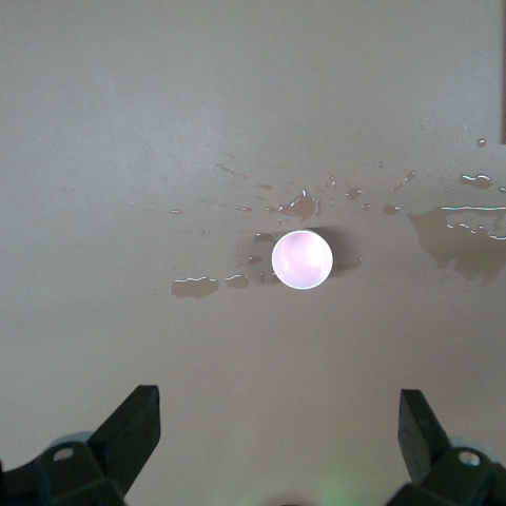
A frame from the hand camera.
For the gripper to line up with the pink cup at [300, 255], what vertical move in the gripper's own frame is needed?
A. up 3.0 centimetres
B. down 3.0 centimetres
A.
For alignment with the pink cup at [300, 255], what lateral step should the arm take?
Right 0.3 centimetres
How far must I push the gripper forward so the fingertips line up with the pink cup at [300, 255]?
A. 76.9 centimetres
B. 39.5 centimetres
B.
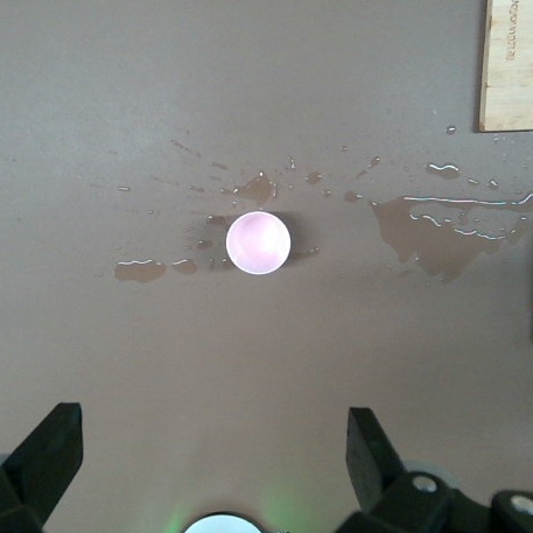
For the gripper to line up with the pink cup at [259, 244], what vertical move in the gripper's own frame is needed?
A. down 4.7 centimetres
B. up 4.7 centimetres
B.
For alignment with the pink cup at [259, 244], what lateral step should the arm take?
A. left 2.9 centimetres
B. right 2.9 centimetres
B.
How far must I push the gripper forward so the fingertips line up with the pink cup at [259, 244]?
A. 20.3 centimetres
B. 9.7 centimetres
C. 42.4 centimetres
C.
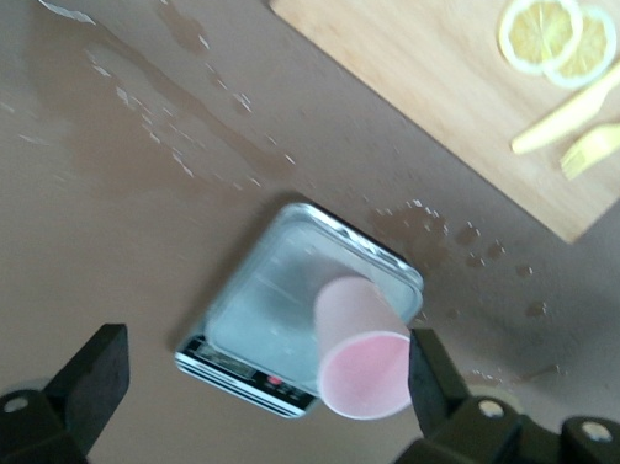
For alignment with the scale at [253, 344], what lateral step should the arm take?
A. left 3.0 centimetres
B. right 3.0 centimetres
A.
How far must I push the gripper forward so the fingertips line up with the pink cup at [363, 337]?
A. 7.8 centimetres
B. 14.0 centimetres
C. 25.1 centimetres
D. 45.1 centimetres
B.
